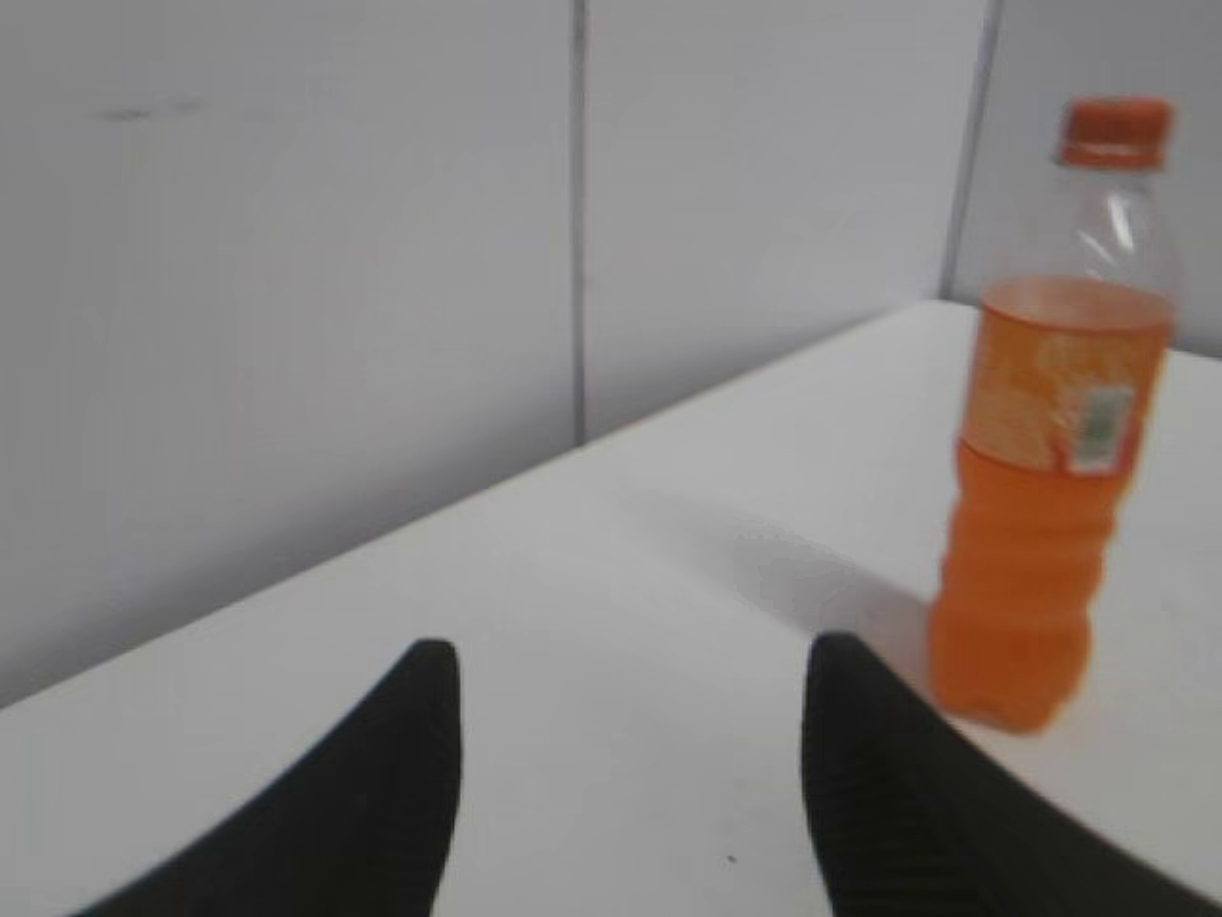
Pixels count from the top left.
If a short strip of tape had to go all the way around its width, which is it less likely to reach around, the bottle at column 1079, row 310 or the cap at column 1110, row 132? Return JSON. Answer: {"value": "the bottle"}
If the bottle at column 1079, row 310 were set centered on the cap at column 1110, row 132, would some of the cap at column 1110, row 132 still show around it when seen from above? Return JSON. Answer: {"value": "no"}
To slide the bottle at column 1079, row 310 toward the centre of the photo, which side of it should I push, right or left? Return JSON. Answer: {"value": "right"}
